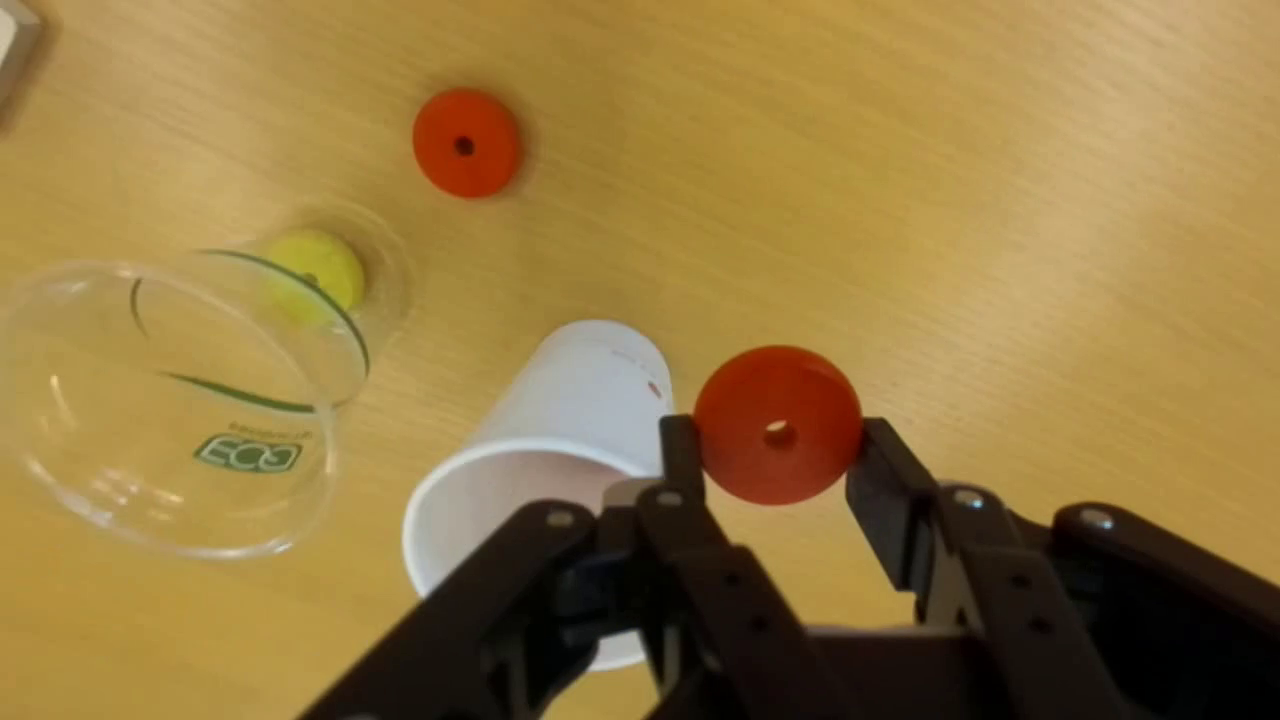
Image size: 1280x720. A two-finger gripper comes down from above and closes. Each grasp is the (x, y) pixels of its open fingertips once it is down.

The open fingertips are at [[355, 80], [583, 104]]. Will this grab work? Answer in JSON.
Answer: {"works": false, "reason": "slips"}

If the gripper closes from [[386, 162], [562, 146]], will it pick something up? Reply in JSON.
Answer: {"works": true}

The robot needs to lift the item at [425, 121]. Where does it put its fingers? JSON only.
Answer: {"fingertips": [[413, 69], [524, 207]]}

